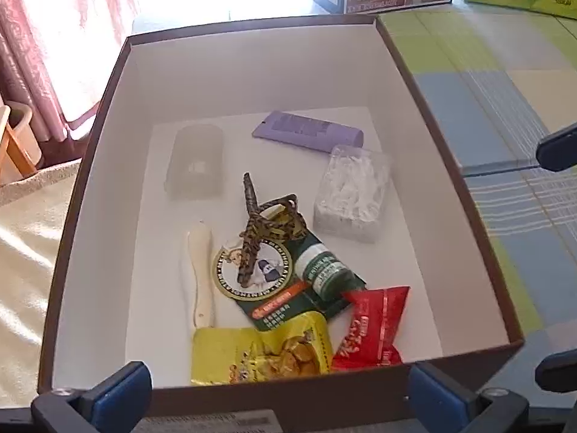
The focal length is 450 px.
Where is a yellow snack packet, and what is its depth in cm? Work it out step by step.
Position in the image: (297, 349)
Endpoints: (191, 361), (329, 340)
Size in pixels = √((329 - 191)² + (361 - 340)²) = 140 px
Real size ≈ 9.9 cm
Distance from the camera = focal length · real size / size in pixels = 450 · 9.9 / 140 = 31.8 cm
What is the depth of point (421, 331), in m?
0.327
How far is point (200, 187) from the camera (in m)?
0.415
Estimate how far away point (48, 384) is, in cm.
20.1
